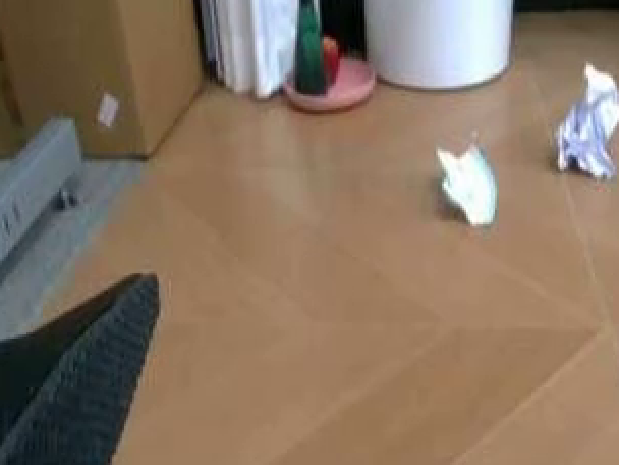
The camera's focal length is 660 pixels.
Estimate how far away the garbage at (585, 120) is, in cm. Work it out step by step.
Actual size ~ 9.8 cm
Edges: (564, 118), (618, 124)
Size in pixels = sqrt((618 - 564)**2 + (124 - 118)**2) = 54 px
Depth = focal length * actual size / size in pixels = 660 * 9.8 / 54 = 119.8 cm
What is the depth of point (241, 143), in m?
1.267
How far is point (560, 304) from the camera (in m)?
0.869
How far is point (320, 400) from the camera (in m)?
0.762
